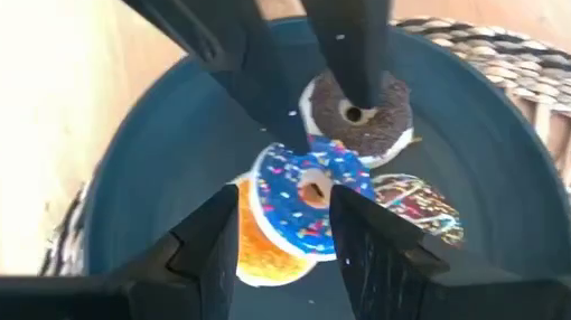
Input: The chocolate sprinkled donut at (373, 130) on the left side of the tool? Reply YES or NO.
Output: NO
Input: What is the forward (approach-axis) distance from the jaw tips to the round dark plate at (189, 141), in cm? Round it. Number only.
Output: 7
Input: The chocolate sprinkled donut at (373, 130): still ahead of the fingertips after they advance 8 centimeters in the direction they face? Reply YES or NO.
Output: NO
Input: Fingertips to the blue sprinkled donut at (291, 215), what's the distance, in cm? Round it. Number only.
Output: 2
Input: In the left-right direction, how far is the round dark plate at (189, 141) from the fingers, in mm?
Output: 41 left
